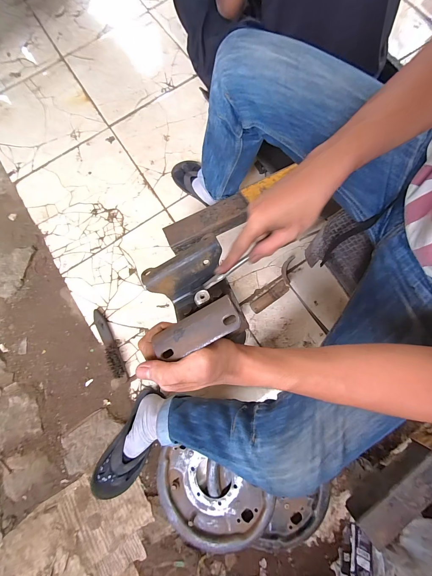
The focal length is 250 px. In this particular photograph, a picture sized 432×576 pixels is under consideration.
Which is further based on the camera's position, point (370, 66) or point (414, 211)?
point (370, 66)

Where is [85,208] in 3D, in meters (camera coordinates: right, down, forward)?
(-0.446, -0.273, 0.867)

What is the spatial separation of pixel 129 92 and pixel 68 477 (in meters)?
1.292

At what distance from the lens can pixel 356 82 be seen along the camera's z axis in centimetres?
34.4

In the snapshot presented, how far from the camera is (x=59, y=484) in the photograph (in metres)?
0.681

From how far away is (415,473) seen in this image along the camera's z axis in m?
0.507

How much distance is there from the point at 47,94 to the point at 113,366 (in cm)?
105.8

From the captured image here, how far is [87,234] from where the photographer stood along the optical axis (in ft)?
2.791

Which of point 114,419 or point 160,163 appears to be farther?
point 160,163

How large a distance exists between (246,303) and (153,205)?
45.9 cm

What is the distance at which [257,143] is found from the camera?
50.7 cm

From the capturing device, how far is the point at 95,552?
0.631 m

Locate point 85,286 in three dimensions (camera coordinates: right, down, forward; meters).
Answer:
(-0.416, -0.006, 0.809)

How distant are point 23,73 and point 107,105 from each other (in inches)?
15.50

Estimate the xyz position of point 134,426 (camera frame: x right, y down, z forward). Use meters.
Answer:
(-0.204, 0.347, 0.634)

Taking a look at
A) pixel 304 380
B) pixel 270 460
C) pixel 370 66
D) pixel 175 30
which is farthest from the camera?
pixel 175 30

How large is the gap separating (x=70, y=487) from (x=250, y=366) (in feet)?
2.477

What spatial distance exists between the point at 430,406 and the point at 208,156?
0.588 m

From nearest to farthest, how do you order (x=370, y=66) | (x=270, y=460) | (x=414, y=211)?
(x=414, y=211)
(x=270, y=460)
(x=370, y=66)

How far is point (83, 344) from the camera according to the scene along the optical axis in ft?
2.533

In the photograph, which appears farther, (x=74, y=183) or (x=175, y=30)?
(x=175, y=30)

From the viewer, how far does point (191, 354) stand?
21.5 cm

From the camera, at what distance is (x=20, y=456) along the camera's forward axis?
0.703 metres
